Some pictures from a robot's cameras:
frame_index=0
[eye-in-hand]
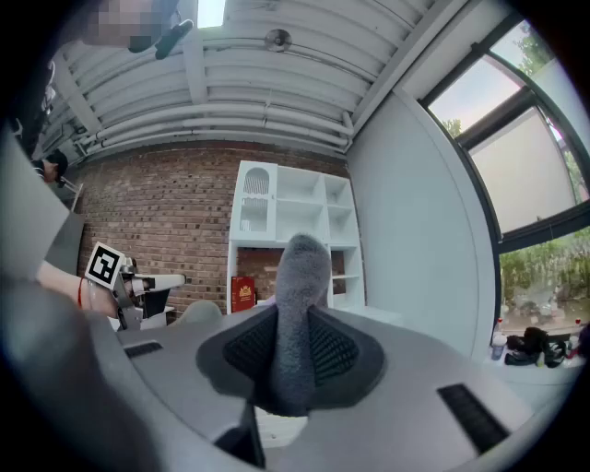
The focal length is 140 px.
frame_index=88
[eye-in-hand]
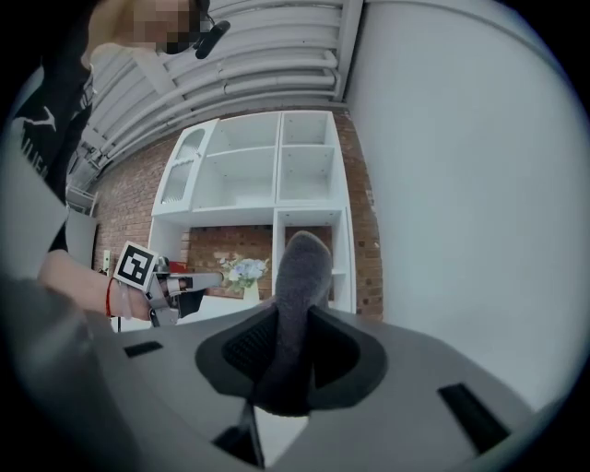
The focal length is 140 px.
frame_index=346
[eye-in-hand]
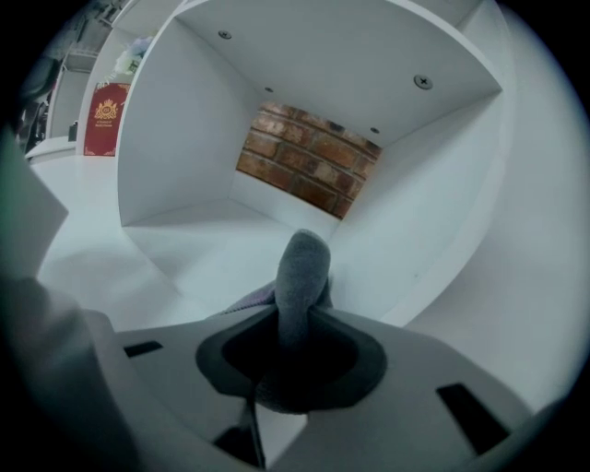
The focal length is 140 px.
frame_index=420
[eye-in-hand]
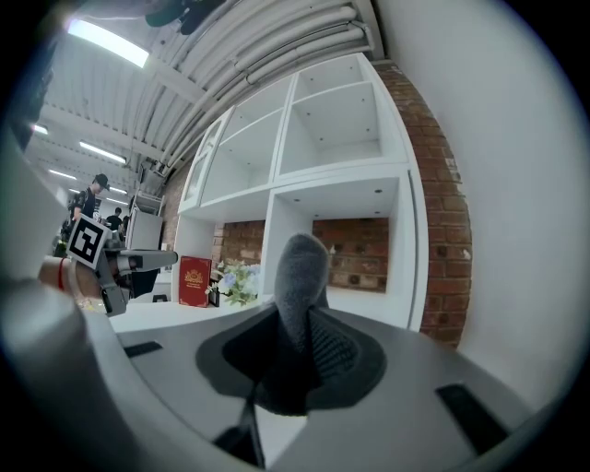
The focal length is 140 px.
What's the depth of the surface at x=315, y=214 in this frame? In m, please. 0.43
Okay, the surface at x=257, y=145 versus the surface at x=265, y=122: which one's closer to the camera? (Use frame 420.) surface at x=265, y=122
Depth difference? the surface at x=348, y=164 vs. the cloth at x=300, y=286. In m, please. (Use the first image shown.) 1.64
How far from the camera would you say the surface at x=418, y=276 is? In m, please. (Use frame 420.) 0.16
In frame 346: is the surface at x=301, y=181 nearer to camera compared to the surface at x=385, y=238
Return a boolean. false
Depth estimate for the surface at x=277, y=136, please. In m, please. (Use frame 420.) 0.35
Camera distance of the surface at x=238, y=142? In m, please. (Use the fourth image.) 0.54
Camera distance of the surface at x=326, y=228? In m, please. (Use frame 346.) 0.29
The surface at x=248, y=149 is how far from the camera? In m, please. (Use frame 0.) 1.42
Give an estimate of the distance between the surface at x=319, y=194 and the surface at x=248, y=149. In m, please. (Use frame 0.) 1.02
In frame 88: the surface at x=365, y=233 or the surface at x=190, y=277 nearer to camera surface at x=190, y=277
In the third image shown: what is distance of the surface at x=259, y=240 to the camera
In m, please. 0.22
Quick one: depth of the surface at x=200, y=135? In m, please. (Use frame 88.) 0.64
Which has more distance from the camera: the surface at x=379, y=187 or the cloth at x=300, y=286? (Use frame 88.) surface at x=379, y=187
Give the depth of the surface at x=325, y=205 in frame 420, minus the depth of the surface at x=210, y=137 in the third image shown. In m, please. 0.18
